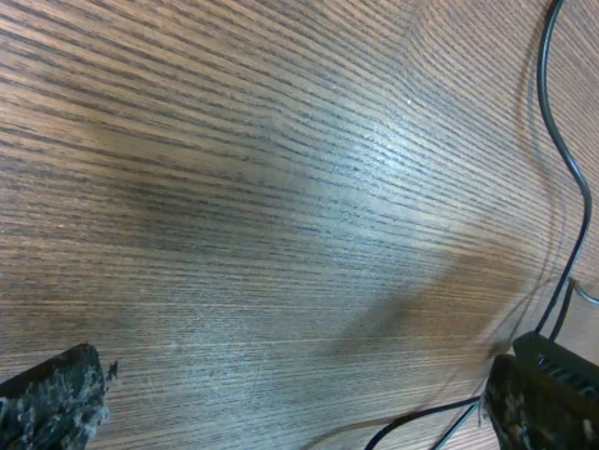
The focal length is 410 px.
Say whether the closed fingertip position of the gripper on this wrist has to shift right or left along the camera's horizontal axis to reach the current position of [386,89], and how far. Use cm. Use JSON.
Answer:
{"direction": "right", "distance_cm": 2.9}

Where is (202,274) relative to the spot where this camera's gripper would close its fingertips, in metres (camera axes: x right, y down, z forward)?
(-0.028, -0.019, 0.026)

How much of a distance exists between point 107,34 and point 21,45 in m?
0.016

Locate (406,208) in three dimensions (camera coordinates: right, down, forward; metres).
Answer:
(0.042, -0.007, 0.159)

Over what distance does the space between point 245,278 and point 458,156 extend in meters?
0.100

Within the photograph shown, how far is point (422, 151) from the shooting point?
0.498 feet

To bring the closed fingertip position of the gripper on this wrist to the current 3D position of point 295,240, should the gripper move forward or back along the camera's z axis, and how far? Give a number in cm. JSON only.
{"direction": "forward", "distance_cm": 4.0}

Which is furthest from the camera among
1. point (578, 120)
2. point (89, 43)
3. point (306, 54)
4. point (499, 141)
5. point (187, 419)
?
point (578, 120)

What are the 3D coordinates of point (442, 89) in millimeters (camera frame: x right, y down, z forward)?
(51, -49, 145)

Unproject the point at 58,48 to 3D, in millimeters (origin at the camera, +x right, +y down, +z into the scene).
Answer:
(-49, -36, 82)

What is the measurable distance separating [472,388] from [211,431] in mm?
189

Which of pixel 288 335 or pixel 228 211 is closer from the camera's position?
pixel 228 211

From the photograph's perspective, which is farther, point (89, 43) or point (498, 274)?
point (498, 274)

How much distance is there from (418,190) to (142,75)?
0.355 ft

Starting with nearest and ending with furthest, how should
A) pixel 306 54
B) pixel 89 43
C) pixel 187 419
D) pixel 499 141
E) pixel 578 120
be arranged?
pixel 89 43
pixel 306 54
pixel 187 419
pixel 499 141
pixel 578 120

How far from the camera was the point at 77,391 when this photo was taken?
0.085 metres

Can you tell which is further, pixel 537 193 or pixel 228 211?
pixel 537 193

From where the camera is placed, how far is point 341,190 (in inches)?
5.42

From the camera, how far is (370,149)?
137 mm

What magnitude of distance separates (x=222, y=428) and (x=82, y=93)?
0.406 feet

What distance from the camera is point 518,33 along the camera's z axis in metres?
0.156

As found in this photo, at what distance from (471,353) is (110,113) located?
23.3 centimetres

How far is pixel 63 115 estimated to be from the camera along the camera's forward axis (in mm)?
87

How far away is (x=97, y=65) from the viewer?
0.087m

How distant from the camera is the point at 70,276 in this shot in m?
0.100

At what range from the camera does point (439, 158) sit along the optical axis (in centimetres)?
15.8

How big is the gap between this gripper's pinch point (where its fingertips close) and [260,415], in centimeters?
7.8
